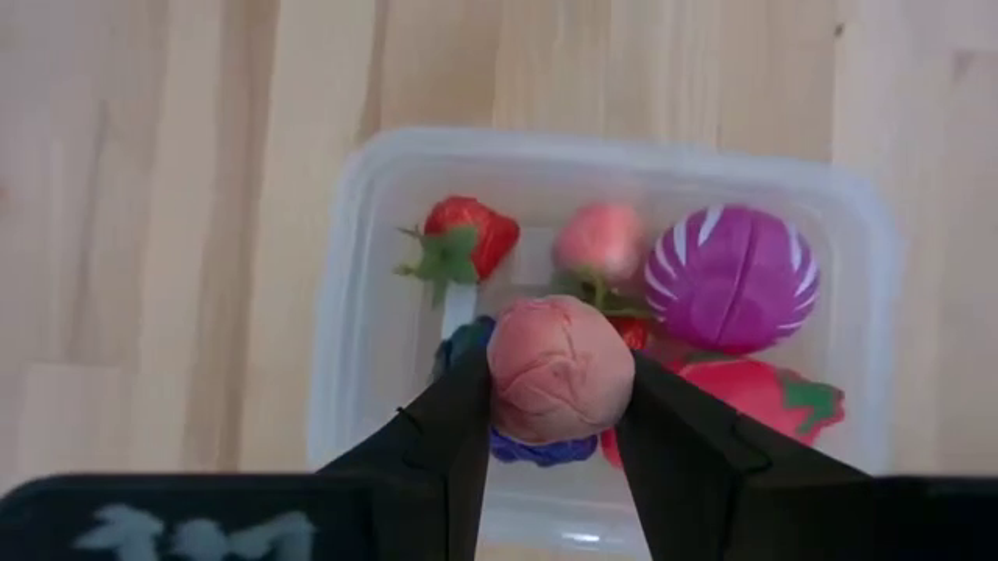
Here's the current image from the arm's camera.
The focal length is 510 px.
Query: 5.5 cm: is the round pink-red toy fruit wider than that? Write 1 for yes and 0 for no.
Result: 0
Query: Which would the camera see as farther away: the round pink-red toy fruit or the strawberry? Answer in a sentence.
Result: The strawberry is the farther one.
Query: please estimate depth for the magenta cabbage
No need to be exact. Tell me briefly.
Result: Around 16 cm.
